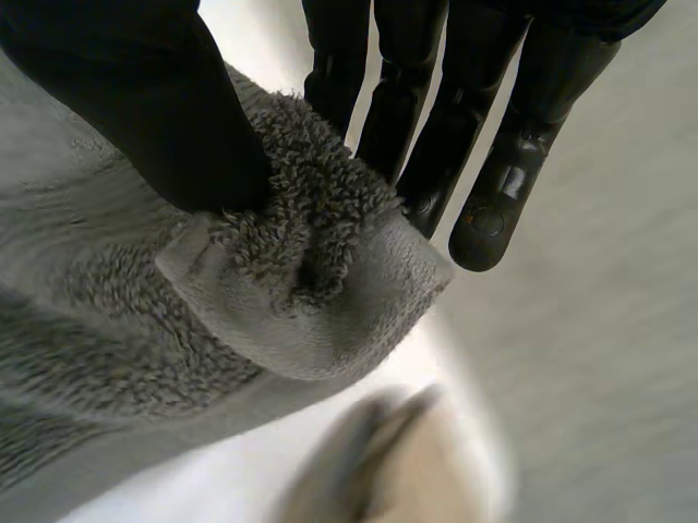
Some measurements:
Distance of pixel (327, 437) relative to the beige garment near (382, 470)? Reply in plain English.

The 3D distance between the beige garment near (382, 470) and pixel (327, 437) comes to 3 in.

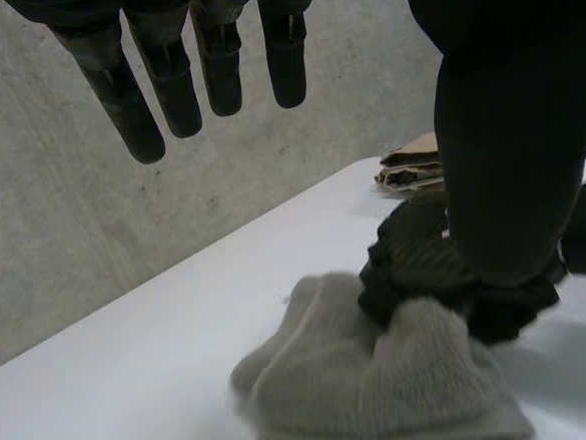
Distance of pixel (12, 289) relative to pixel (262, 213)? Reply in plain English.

The 3D distance between pixel (262, 213) and pixel (12, 289) comes to 18 in.

